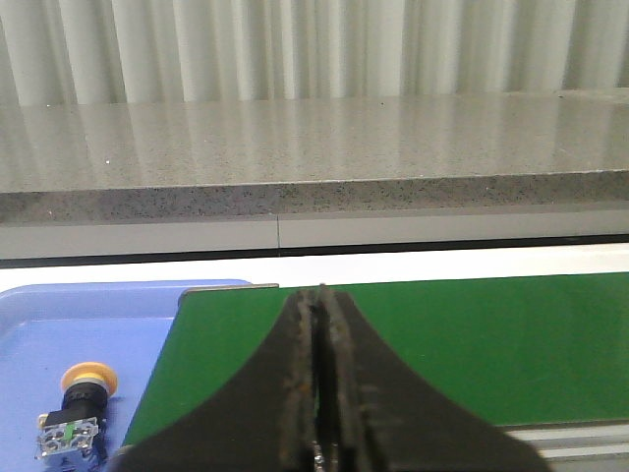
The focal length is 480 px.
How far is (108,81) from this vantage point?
40.36 inches

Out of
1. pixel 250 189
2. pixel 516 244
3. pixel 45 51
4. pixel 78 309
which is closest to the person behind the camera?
pixel 78 309

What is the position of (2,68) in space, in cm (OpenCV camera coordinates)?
(-64.7, -30.2, 100.4)

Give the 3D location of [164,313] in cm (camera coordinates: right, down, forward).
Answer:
(-14.4, 9.5, 46.4)

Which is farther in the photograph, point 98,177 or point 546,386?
point 98,177

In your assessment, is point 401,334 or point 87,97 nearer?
point 401,334

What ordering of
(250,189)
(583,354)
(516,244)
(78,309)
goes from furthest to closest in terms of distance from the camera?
(516,244) → (250,189) → (78,309) → (583,354)

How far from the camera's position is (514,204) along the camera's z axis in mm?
558

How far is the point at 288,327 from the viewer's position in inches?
3.74

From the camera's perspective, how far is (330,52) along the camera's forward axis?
100.9cm

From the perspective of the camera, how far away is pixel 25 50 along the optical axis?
978 millimetres

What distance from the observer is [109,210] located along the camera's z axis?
551 millimetres

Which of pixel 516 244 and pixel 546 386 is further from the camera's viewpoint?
pixel 516 244

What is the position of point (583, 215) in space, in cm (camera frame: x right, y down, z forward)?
(31.9, 0.2, 57.9)

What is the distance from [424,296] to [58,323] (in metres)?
0.344

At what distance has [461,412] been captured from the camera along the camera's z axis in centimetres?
6.4

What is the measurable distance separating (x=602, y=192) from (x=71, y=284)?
578 mm

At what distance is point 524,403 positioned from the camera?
0.264 m

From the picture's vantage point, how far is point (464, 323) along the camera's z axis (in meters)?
0.331

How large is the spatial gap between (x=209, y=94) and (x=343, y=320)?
100.3 cm

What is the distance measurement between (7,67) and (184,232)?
723 millimetres

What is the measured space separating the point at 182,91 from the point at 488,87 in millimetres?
660

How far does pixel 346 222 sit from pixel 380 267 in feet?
0.232
